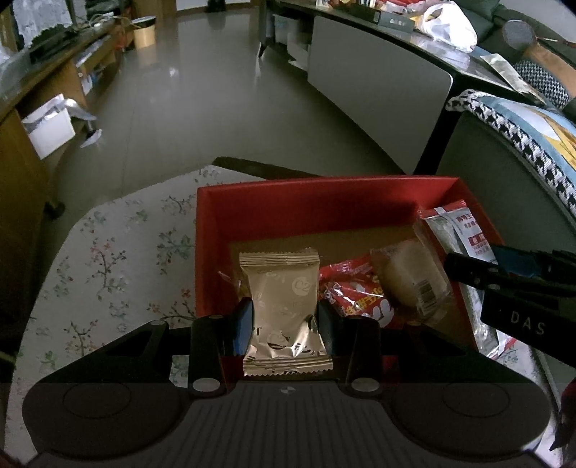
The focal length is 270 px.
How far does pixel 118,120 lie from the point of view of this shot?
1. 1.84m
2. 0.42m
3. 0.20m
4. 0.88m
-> 4
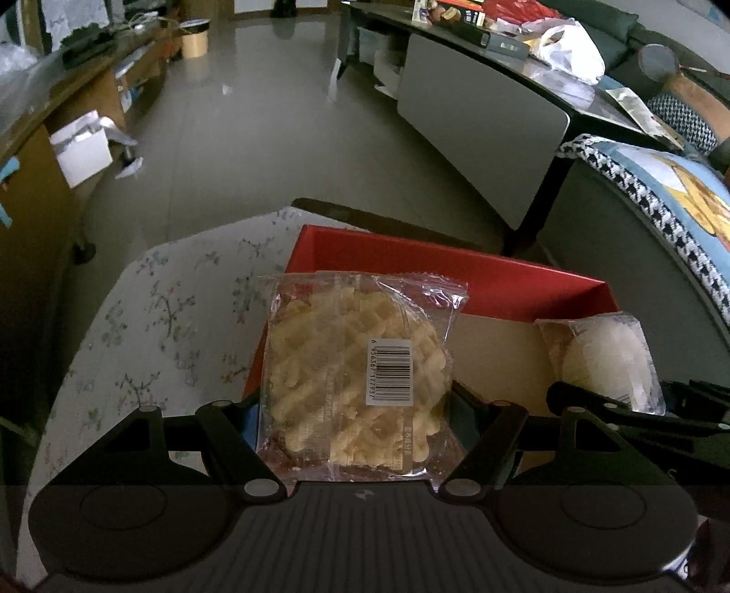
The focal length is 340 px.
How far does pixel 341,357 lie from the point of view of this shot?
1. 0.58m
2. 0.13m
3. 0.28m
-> 2
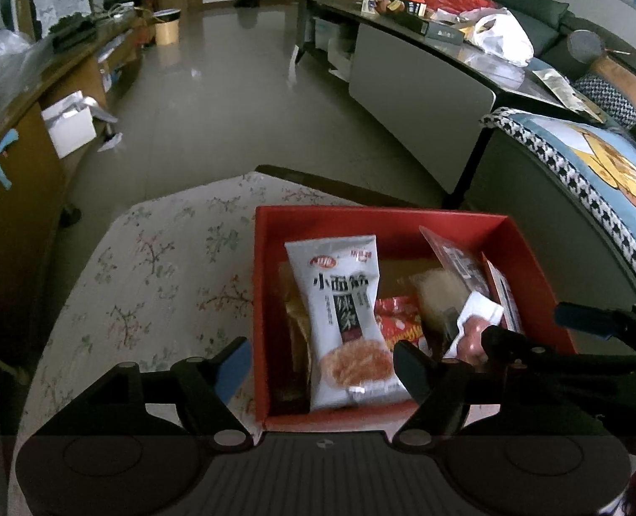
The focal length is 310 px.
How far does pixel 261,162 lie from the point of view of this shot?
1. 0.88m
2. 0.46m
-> 1
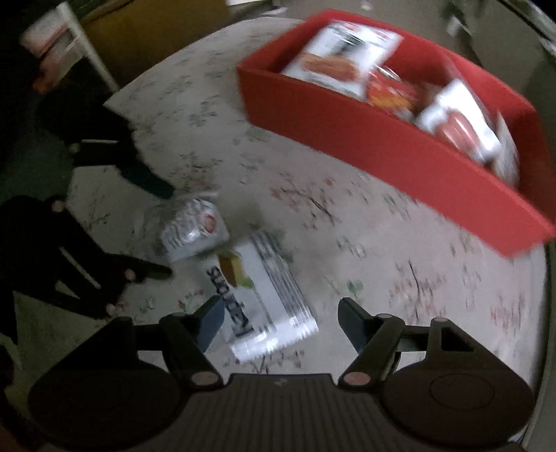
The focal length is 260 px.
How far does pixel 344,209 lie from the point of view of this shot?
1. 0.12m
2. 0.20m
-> 2
